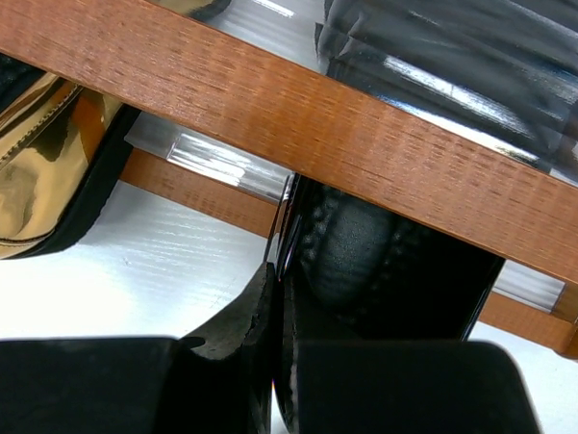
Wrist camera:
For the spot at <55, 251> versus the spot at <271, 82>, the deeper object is the spot at <55, 251>.
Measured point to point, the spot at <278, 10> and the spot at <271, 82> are seventeen centimetres apart.
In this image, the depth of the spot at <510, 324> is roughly twenty-three centimetres.
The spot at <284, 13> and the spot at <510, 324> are twenty-three centimetres apart.
